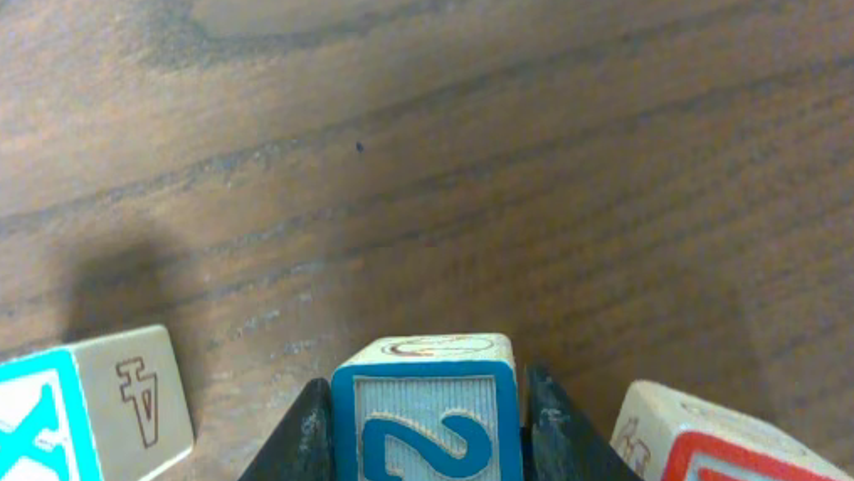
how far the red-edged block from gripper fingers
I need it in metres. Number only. 0.052
